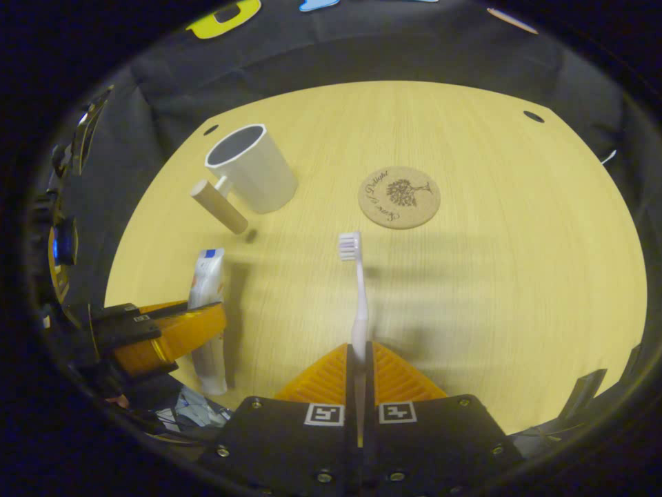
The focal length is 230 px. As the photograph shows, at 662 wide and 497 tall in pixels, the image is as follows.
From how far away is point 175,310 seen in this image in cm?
17.4

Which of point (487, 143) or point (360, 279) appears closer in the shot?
point (360, 279)

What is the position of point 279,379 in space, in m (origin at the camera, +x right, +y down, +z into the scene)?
(-0.057, 0.149, 0.184)

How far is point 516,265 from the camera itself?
0.550 feet

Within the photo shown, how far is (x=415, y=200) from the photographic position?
229 mm

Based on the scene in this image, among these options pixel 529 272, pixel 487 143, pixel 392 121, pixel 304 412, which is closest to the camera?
pixel 304 412

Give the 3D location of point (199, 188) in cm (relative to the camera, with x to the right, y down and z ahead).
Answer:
(-12.1, -6.2, 16.9)

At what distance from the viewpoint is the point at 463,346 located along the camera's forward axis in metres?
0.15

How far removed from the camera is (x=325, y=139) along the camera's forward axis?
0.33 metres

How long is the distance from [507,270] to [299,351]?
0.23 metres

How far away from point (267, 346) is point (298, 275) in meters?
0.09

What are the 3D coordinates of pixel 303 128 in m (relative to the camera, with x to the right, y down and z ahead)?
(-0.061, -0.260, 0.368)

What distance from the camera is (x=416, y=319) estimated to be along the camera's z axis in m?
0.18

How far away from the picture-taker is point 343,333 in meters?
0.19

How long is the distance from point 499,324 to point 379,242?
15.4 centimetres

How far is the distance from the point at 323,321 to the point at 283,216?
5.97 inches

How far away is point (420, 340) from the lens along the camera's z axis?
16.9 centimetres

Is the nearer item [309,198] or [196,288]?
[196,288]

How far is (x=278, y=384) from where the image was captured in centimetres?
18.1

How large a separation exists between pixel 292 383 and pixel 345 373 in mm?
30

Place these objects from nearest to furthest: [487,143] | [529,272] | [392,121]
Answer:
[529,272] → [487,143] → [392,121]

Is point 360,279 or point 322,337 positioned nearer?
point 360,279

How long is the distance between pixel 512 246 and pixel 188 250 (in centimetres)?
43.6
